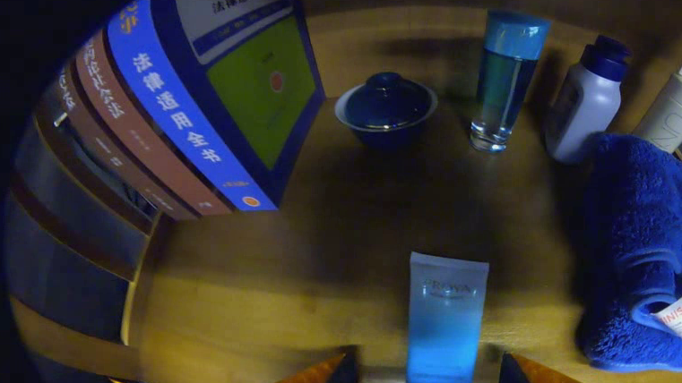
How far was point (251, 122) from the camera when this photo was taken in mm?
191

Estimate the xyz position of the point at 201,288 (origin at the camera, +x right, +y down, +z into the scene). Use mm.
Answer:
(-119, 78, 207)

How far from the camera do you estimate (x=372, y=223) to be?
20.2 centimetres

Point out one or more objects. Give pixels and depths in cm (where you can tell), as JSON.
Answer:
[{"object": "translucent blue tube", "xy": [440, 346], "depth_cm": 11.6}, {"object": "wooden table", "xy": [254, 291], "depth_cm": 19.3}, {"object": "tall clear blue bottle", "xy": [508, 80]}, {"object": "folded blue towel", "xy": [672, 259], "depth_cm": 6.4}, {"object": "dark cap", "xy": [605, 58], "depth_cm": 11.3}, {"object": "dark lidded bowl", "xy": [387, 108], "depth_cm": 20.3}]

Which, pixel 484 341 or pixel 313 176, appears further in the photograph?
pixel 313 176

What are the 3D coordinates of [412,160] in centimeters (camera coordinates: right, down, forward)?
(5.6, -2.9, 23.0)

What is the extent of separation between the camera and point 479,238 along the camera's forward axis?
0.17m

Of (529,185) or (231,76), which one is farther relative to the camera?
(529,185)

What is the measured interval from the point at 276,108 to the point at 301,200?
0.282 ft

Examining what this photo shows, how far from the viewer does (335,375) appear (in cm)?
11.2

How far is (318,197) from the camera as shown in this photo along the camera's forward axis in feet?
0.75

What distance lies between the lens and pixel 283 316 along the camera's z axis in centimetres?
17.6

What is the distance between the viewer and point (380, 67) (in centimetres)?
26.7

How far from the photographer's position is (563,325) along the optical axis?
121mm

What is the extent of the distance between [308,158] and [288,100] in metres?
0.06

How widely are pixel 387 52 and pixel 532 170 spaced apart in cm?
18.0

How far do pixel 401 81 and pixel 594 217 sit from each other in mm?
179

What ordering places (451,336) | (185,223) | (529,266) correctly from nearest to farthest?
1. (451,336)
2. (529,266)
3. (185,223)
